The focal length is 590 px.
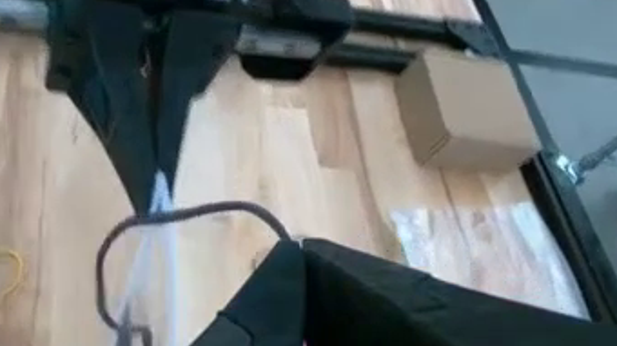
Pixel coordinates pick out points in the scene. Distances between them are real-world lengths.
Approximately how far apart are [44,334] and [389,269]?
345 mm

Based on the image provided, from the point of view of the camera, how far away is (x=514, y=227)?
1.893 feet

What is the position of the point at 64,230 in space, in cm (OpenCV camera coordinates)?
(-17.6, 4.2, 40.7)

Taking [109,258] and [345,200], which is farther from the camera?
[345,200]

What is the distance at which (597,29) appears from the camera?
8.034 ft

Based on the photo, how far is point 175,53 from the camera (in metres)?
0.22

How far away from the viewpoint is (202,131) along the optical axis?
19.77 inches

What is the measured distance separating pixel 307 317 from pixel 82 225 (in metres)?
0.37

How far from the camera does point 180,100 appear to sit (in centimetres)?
21.8

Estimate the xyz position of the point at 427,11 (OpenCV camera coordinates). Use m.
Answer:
(0.138, -0.192, 0.712)

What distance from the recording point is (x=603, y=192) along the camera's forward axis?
6.082 feet

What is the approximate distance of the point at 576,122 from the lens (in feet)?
6.69

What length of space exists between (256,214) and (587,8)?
2.47 metres

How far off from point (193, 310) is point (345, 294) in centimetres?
35.3

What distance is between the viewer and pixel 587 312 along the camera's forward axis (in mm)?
549

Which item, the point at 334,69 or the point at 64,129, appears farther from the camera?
the point at 334,69

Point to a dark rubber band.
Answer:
(178,216)

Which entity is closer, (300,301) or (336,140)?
(300,301)
